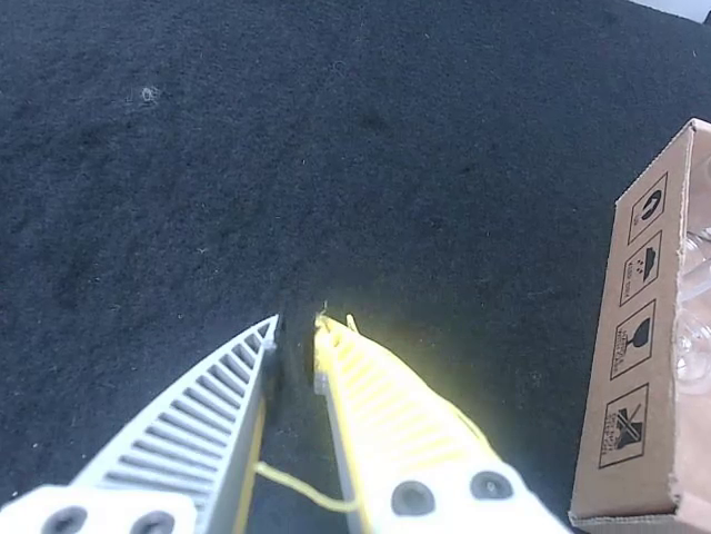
the surface at column 509, row 293 camera depth: 23.3 cm
the surface at column 509, row 111 camera depth: 32.2 cm
the surface at column 299, row 323 camera depth: 21.9 cm
the surface at column 187, row 474 camera depth: 8.3 cm
the surface at column 414, row 328 camera depth: 22.2 cm
the surface at column 494, row 413 camera depth: 19.8 cm
the surface at column 528, row 238 depth (from camera): 25.4 cm
distance between the surface at column 187, row 474 and the surface at column 414, row 328: 14.9 cm
